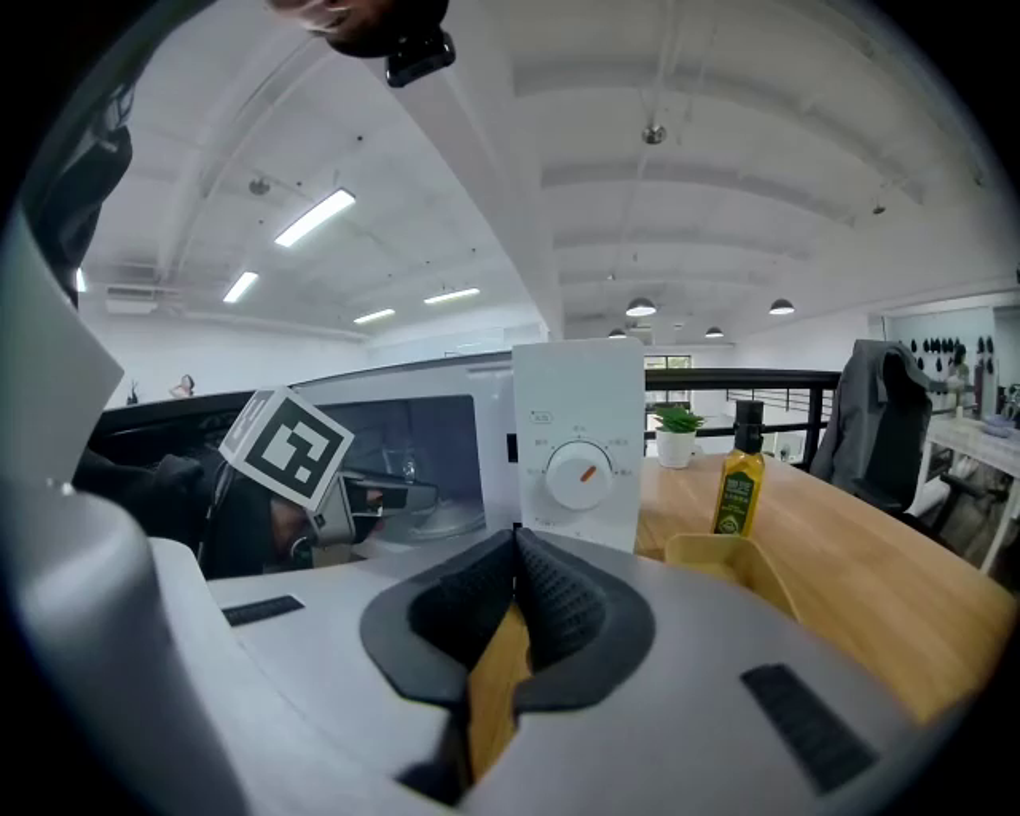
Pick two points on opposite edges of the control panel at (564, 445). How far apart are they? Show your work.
Physical span ≈ 7.9 cm
Opposite edges: (518, 445), (643, 445)
Apparent span = 643 - 518 = 125 px
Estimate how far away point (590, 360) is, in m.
0.138
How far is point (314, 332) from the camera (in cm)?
485.7
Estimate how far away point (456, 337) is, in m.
6.134
